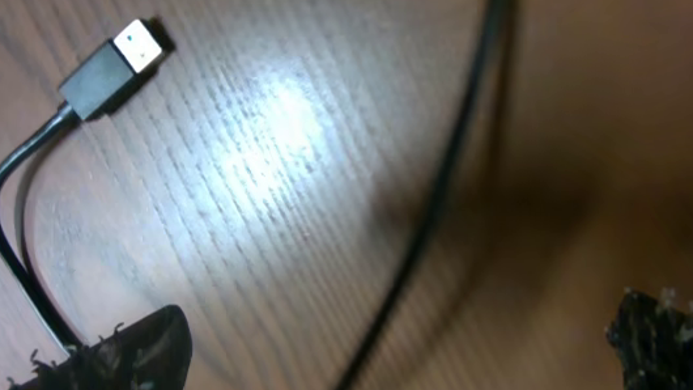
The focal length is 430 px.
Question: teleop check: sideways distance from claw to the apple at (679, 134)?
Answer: The camera can't see the apple from here.

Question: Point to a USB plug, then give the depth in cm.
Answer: (113, 63), 13.6 centimetres

